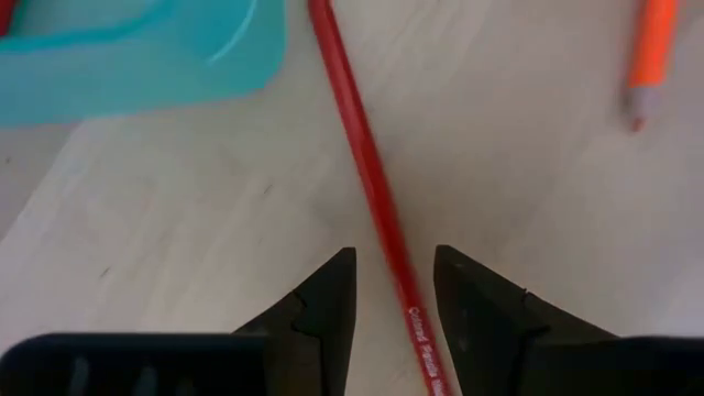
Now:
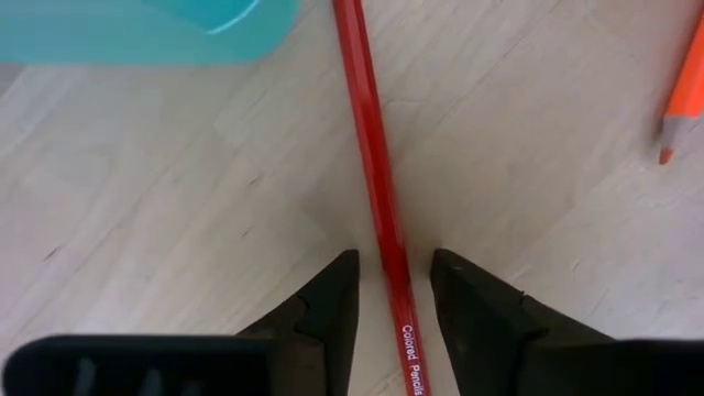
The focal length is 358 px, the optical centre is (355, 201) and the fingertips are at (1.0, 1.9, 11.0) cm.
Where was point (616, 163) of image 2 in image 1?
[591, 137]
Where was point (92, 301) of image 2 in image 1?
[140, 308]
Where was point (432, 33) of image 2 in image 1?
[403, 48]
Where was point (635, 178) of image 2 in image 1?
[611, 149]
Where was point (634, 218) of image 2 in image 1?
[617, 185]
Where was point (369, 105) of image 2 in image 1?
[355, 114]
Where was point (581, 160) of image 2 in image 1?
[557, 140]
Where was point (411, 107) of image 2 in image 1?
[394, 112]
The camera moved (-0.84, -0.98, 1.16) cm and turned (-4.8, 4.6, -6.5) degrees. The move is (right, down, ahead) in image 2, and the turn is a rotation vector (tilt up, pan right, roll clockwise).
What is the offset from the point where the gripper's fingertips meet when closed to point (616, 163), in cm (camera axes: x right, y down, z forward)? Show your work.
Match in image 1: (591, 137)
Lens distortion: small
Without the rotation = (591, 137) rotated by (4.8, -4.6, 6.5) degrees = (562, 134)
Shift in x = 562 - 616 = -54 px
Pixels from centre = 562 - 355 = 207 px
Depth = (focal length * move right - pixels from centre * move ahead) / shift = (358 * (-0.84) - 207 * 1.16) / (-54) = (-300.72 - 240.12) / (-54) = -540.84 / (-54) = 10.0 cm
Right of the camera = (x - centre x) * depth / focal length = (616 - 355) * 10.0 / 358 = 7.3 cm
Down from the camera = (y - centre y) * depth / focal length = (163 - 201) * 10.0 / 358 = -1.1 cm
From the fingertips = (right, down, depth) - fingertips = (7.3, -1.1, 10.0) - (1.0, 1.9, 11.0) = (6.3, -3.0, -1.0) cm
If I closed now, would that point be between the fingertips? no
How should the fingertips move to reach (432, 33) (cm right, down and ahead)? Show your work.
Match in image 1: (403, 48)
Lens distortion: small
Without the rotation = (403, 48) rotated by (4.8, -4.6, 6.5) degrees = (395, 18)
Shift in x = 395 - 432 = -37 px
Pixels from centre = 395 - 355 = 40 px
Depth = (focal length * move right - pixels from centre * move ahead) / shift = (358 * (-0.84) - 40 * 1.16) / (-37) = (-300.72 - 46.4) / (-37) = -347.12 / (-37) = 9.4 cm
Right of the camera = (x - centre x) * depth / focal length = (432 - 355) * 9.4 / 358 = 2.0 cm
Down from the camera = (y - centre y) * depth / focal length = (33 - 201) * 9.4 / 358 = -4.4 cm
From the fingertips = (right, down, depth) - fingertips = (2.0, -4.4, 9.4) - (1.0, 1.9, 11.0) = (1.0, -6.3, -1.6) cm
If I closed now, would that point be between the fingertips? no
